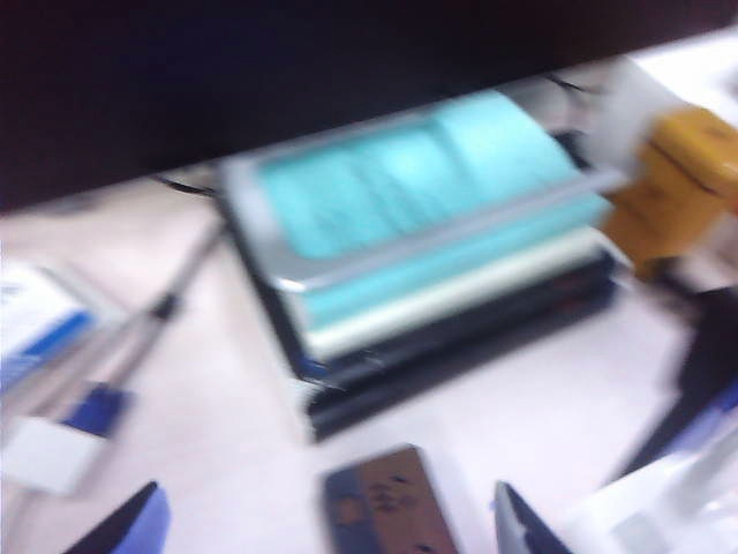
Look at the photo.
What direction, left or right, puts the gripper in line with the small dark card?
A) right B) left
A
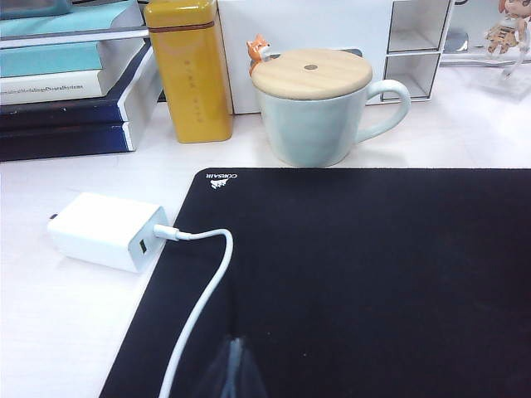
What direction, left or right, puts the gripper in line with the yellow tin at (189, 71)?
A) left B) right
A
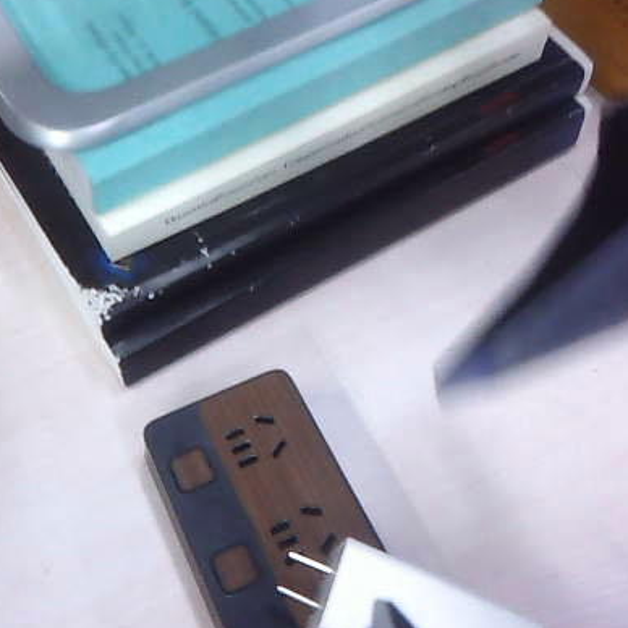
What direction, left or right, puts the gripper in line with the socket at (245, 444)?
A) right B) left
A
